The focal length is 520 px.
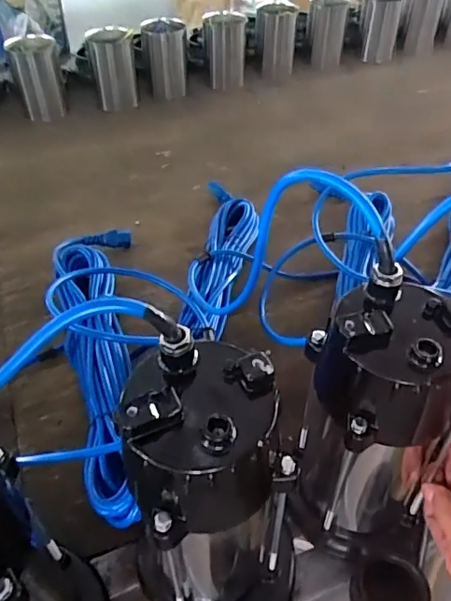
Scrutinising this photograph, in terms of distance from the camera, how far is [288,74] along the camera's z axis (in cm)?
119.4

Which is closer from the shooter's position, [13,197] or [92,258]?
[92,258]

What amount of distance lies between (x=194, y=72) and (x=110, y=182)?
1.664 ft

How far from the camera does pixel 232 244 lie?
66.3 cm

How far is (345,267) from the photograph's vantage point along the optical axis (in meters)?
0.62

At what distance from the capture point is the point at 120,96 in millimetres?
1053

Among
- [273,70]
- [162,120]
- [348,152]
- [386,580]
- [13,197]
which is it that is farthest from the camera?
[273,70]

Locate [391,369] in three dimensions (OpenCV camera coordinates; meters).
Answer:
(0.105, 0.043, 0.330)

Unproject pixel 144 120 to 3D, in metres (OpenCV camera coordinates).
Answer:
(-0.167, -0.369, 1.058)

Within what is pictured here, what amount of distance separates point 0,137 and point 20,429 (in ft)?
2.29

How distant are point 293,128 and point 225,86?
0.20 metres

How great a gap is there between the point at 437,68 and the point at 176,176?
0.77 m

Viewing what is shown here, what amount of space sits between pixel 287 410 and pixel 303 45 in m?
1.06

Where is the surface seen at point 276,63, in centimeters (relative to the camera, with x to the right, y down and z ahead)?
(11.8, -54.2, 117.8)

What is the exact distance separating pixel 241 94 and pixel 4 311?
718 millimetres

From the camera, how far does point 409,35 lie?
1.37 meters

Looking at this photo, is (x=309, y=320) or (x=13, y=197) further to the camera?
(x=13, y=197)

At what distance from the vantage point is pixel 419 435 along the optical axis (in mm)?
324

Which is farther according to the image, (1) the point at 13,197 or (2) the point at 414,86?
(2) the point at 414,86

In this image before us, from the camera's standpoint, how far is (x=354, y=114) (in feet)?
3.40

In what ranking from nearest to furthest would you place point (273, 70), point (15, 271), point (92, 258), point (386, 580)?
point (386, 580) → point (92, 258) → point (15, 271) → point (273, 70)

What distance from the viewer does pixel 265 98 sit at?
1.11m

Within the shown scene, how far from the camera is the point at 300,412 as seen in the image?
0.55m
